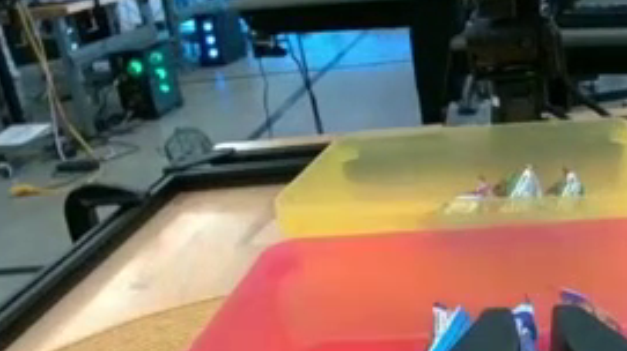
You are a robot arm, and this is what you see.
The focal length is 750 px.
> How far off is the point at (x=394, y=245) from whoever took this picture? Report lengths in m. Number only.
0.437
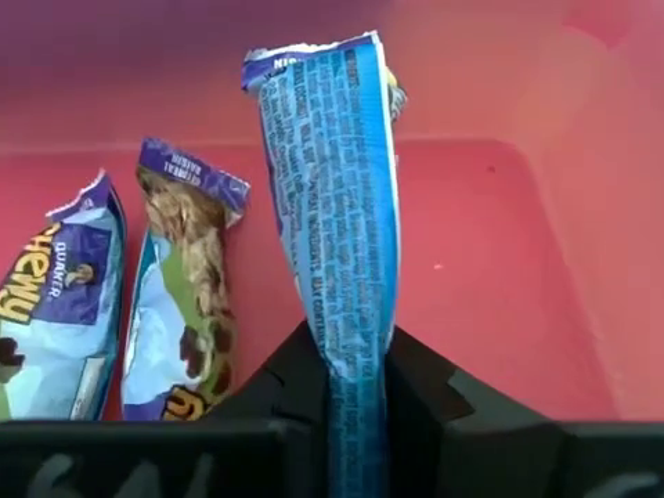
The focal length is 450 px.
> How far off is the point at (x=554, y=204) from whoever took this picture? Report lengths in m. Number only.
0.174
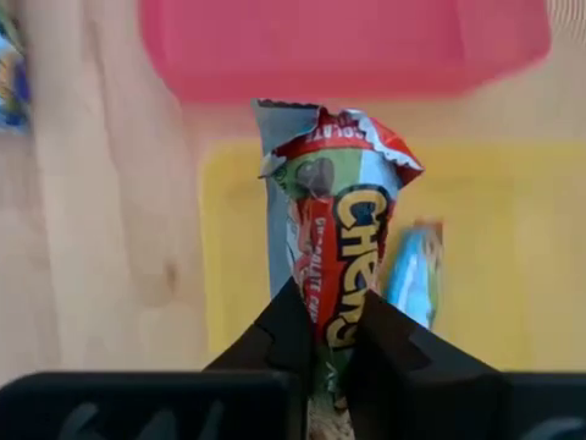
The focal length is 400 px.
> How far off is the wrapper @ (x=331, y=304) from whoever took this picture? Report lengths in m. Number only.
0.075
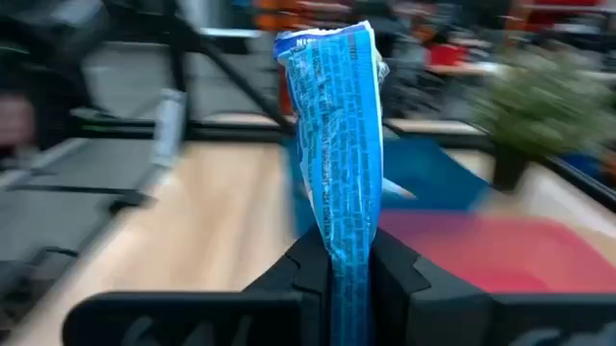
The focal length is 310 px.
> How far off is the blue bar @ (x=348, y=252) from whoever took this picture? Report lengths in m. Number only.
0.078
